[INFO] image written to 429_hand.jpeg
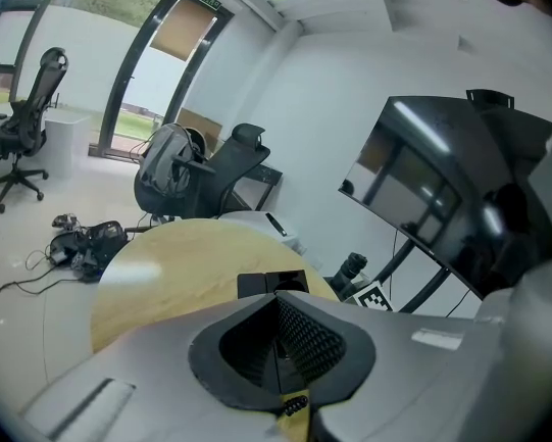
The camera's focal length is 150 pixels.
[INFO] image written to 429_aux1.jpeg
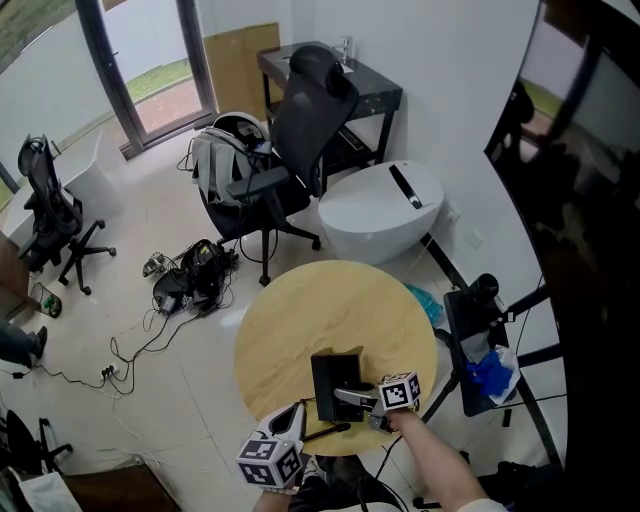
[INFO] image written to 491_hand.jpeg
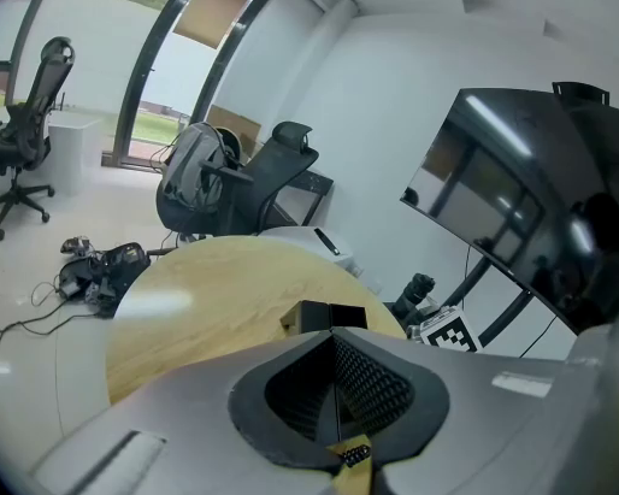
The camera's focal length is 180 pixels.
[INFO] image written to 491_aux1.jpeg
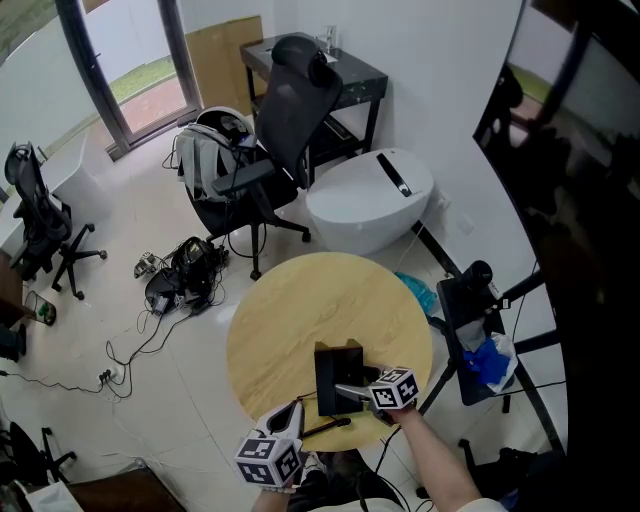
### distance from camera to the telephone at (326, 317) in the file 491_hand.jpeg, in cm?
24.9 centimetres or so.

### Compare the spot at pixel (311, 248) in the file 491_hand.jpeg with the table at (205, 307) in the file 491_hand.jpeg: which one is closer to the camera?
The table at (205, 307) in the file 491_hand.jpeg is in front.

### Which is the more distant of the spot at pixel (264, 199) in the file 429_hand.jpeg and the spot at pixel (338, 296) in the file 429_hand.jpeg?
Probably the spot at pixel (264, 199) in the file 429_hand.jpeg.

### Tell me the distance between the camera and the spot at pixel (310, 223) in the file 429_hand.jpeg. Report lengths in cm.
Maybe 120.3 centimetres.

